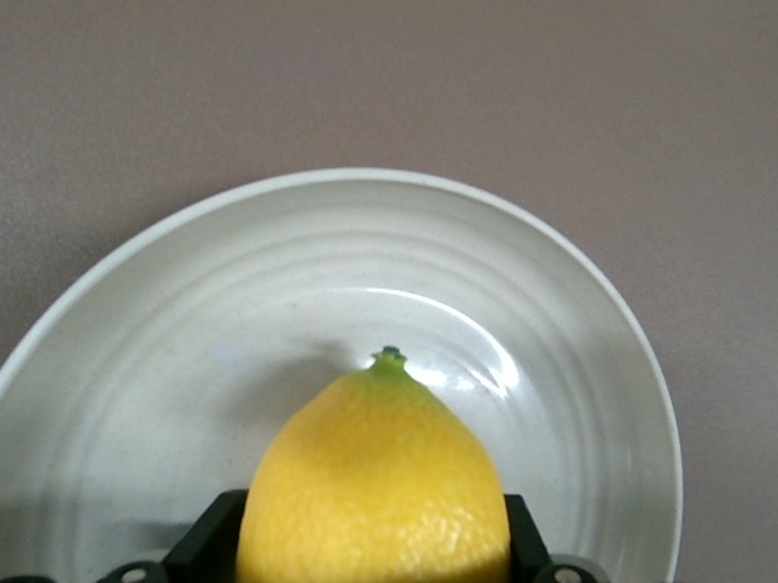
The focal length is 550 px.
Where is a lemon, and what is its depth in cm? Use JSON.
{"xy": [374, 551], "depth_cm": 10.4}
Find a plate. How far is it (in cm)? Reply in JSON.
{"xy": [137, 405], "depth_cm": 13.3}
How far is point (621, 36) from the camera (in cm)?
18.9
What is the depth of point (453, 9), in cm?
16.9
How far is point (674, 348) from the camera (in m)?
0.202
